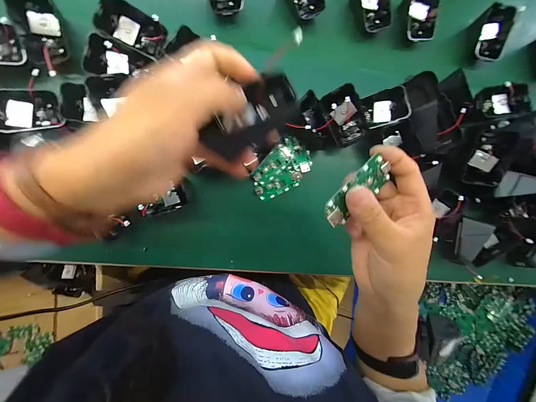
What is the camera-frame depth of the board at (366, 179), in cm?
18.2
